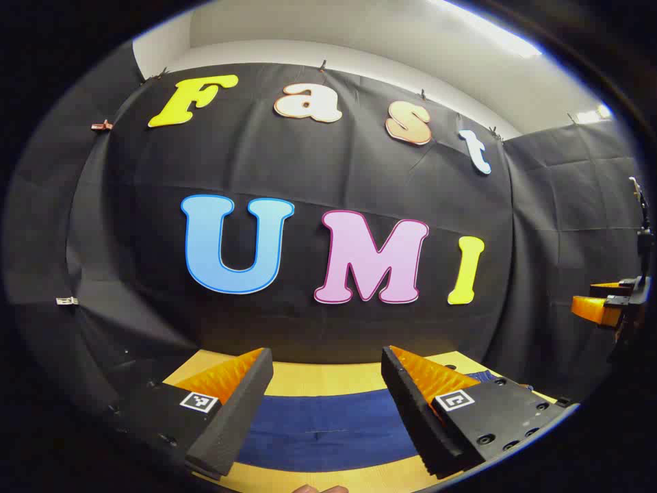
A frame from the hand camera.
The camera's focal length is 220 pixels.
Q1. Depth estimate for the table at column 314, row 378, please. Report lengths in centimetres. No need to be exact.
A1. About 58 cm.

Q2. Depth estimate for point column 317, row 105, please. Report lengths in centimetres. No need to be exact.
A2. About 61 cm.

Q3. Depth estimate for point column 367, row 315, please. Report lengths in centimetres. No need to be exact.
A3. About 63 cm.

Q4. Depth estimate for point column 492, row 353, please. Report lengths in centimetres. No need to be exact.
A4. About 69 cm.

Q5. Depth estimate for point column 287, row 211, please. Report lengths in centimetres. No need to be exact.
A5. About 59 cm.

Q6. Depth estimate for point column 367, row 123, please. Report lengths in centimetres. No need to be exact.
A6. About 63 cm.

